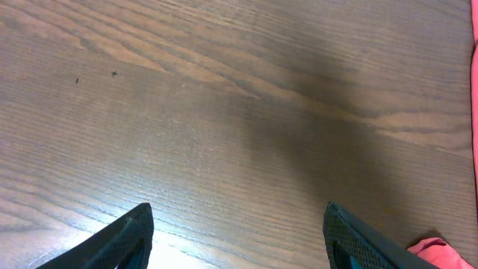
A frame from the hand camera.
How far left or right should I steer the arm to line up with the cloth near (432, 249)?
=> right by 0.202 m
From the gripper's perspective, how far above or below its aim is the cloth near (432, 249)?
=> down by 0.142 m
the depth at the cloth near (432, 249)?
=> 0.249 m
